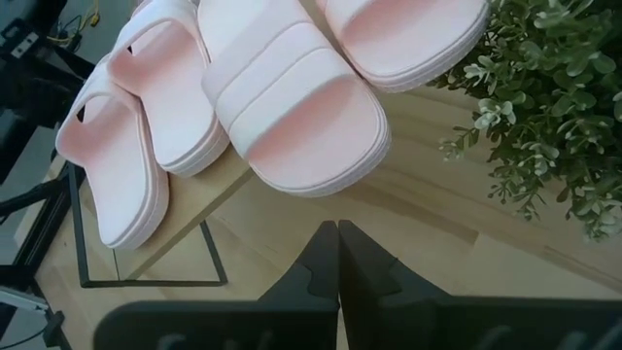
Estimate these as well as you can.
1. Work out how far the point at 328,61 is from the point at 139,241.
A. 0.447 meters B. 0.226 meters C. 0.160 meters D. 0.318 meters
B
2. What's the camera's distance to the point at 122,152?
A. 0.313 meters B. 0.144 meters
A
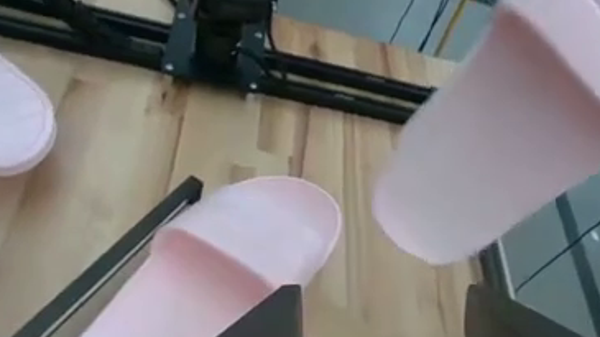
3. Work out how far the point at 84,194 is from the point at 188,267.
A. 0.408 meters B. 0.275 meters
B
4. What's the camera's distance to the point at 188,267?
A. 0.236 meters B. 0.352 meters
B
